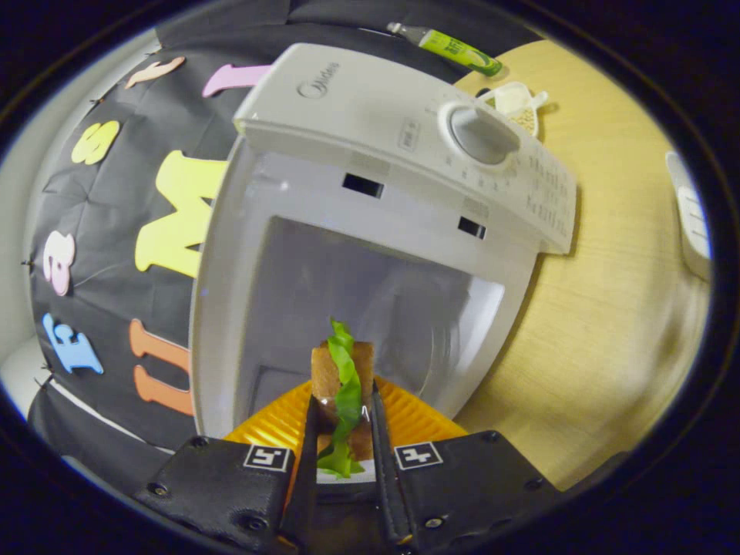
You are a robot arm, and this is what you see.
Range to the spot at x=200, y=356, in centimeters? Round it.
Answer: 12 cm, roughly.
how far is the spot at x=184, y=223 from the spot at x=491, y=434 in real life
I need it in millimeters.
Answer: About 672 mm.
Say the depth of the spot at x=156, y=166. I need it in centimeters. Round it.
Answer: The spot at x=156, y=166 sits about 41 cm away.
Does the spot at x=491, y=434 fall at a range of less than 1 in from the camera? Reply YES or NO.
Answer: NO
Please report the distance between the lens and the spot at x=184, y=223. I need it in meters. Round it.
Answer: Depth: 0.46 m.
